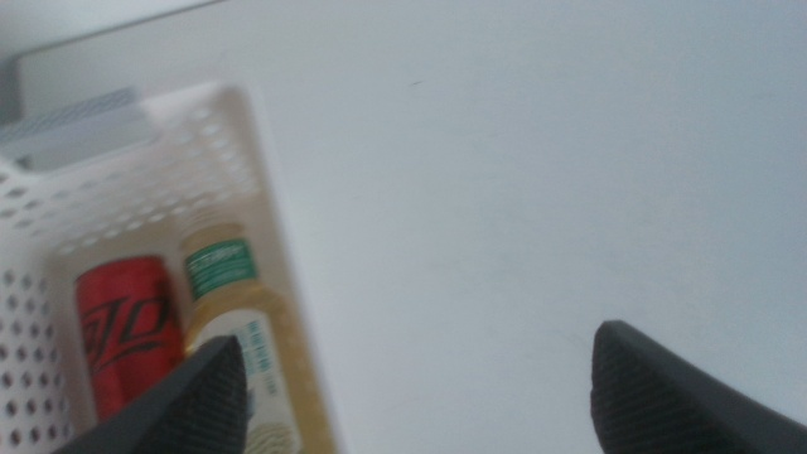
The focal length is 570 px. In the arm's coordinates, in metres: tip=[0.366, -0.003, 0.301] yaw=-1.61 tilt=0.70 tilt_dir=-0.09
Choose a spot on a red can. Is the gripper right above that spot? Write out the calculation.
Red can: at (124, 331)
Where the gripper would land: (398, 412)
Offset right in the picture: about -0.157 m
Offset up in the picture: about 0.046 m
Picture right, in the arm's axes = (cos(yaw), sin(yaw)) = (cos(-1.61), sin(-1.61)) = (-0.039, -0.999)
Picture up, in the arm's axes = (-sin(yaw), cos(yaw)) = (0.999, -0.039)
Move = offset right * picture right + offset up * picture up = -0.157 * (-0.039, -0.999) + 0.046 * (0.999, -0.039) = (0.052, 0.155) m
Goal = tip + move = (0.366, -0.003) + (0.052, 0.155) = (0.418, 0.152) m
Length of the move = sqrt(0.052^2 + 0.155^2) = 0.163 m
Lined up (within 0.02 m)? 0.163 >= 0.02, so no
